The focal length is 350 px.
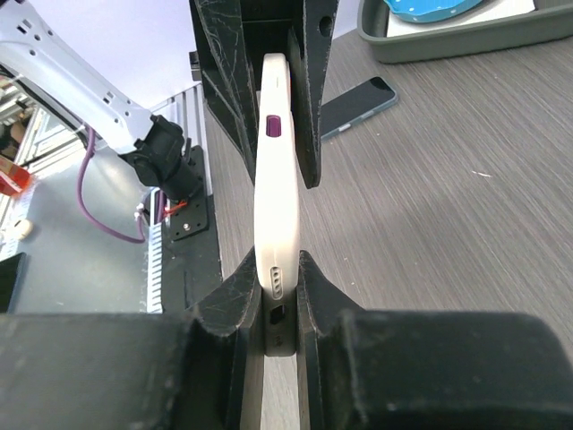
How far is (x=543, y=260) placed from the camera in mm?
365

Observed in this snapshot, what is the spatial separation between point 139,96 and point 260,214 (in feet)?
2.721

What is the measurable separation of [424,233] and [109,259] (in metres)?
0.512

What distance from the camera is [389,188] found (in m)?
0.478

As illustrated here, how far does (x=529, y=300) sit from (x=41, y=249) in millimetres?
813

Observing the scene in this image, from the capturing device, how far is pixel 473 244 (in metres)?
0.400

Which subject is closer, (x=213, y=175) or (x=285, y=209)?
(x=285, y=209)

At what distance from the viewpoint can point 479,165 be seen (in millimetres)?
447

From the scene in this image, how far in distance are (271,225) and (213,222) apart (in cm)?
48.9

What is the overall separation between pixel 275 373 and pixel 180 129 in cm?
37.2

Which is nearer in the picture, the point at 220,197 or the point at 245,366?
the point at 245,366

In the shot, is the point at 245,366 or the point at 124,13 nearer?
the point at 245,366

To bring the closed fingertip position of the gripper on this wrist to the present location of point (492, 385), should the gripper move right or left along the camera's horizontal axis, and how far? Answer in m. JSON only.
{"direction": "right", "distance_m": 0.021}

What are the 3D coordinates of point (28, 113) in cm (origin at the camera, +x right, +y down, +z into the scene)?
(-85.3, -33.2, 113.8)

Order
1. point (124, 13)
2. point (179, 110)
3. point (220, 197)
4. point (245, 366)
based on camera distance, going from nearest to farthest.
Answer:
point (245, 366) → point (220, 197) → point (124, 13) → point (179, 110)

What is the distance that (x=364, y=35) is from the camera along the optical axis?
57.1 cm

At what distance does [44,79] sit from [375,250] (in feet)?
1.457

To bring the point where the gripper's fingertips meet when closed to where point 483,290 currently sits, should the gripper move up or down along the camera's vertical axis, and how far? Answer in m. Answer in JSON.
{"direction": "down", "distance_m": 0.063}

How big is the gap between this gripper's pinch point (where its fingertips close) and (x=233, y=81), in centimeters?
8.9

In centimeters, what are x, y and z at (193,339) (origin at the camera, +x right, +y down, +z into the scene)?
(-1.1, 1.4, 4.0)

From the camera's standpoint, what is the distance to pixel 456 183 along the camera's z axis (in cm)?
44.7

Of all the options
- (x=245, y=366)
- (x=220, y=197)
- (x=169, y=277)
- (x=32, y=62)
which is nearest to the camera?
(x=245, y=366)

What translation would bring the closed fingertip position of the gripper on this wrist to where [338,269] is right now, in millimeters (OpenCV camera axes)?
(67, 51, 295)

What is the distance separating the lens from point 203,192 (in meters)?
0.600

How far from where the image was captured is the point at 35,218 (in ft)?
2.496

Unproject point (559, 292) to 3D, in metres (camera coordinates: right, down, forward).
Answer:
(0.270, 0.078, 0.346)

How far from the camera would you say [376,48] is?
0.582 meters
